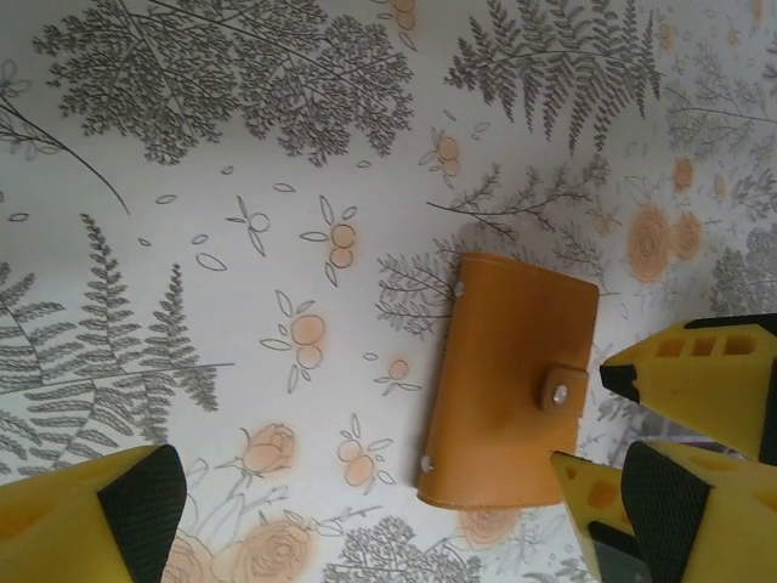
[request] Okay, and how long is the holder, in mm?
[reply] 103
